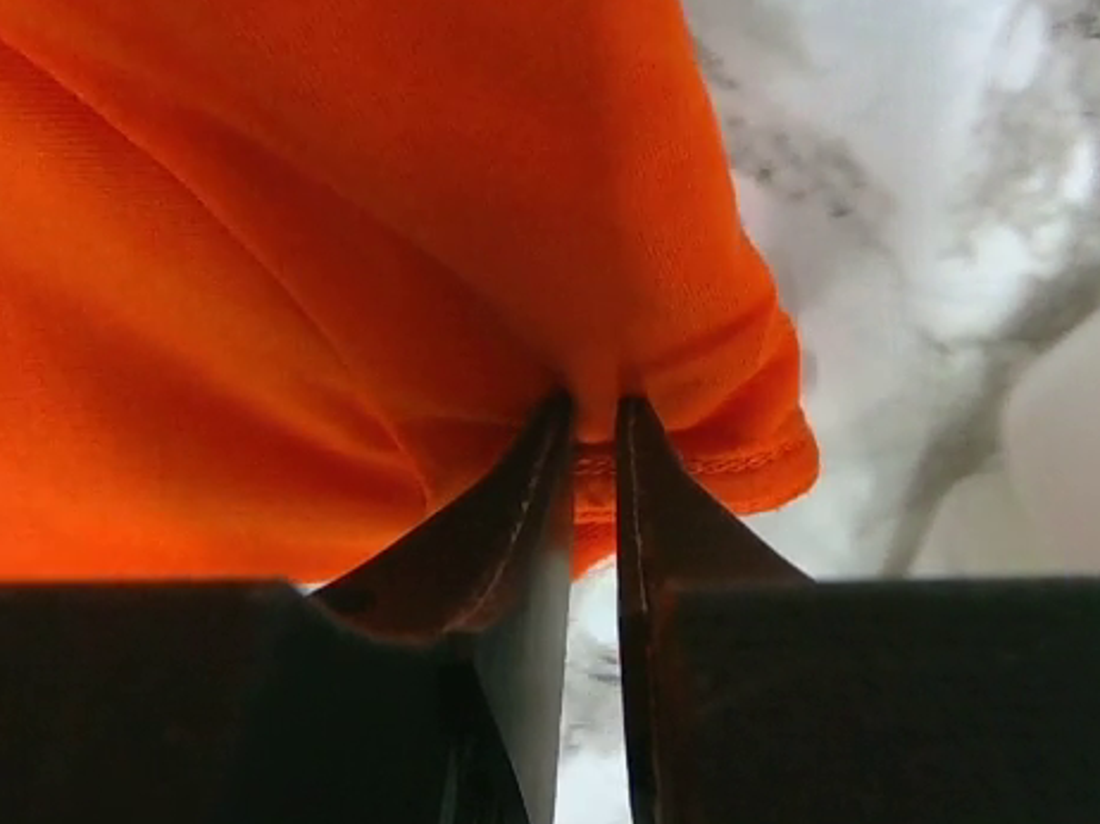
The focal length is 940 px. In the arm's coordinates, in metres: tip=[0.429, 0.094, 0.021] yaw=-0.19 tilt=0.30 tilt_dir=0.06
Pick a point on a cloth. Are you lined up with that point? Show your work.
Cloth: pixel (289, 134)
Going straight down, the gripper lands at: (586, 388)
Offset right in the image ≈ -0.032 m
Offset up in the image ≈ 0.058 m
Image right, in the arm's axes = (cos(yaw), sin(yaw)) = (cos(-0.19), sin(-0.19)) = (0.982, -0.189)
Image up, in the arm's axes = (-sin(yaw), cos(yaw)) = (0.189, 0.982)
Move = offset right * image right + offset up * image up = -0.032 * (0.982, -0.189) + 0.058 * (0.189, 0.982) = (-0.020, 0.063) m
Goal = tip + move = (0.429, 0.094) + (-0.020, 0.063) = (0.409, 0.157) m
Length of the move = sqrt((-0.020)^2 + 0.063^2) = 0.066 m
Lined up (within 0.02 m)? 0.066 >= 0.02, so no
